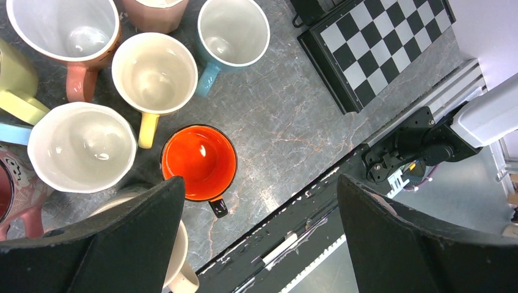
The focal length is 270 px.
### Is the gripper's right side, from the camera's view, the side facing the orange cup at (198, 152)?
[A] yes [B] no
[B]

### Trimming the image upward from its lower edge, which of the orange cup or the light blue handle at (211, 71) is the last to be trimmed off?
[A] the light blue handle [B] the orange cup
[A]

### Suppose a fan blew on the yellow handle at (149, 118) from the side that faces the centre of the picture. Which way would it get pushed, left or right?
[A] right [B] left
[B]

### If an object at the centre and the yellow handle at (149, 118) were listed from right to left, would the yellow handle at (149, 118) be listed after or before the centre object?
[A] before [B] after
[B]

